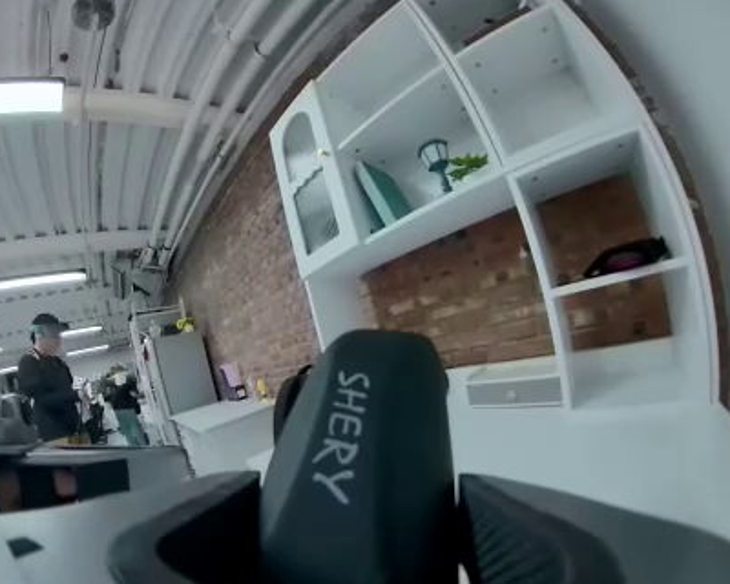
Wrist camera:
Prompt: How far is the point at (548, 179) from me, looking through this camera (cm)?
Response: 53.0

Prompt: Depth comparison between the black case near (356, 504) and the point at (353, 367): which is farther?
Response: point at (353, 367)

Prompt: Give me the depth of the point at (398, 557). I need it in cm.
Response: 5.8

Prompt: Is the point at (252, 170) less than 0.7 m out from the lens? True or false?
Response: false

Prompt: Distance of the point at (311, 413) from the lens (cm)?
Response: 9.3

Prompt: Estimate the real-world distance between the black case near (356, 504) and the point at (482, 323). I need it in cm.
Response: 88.7

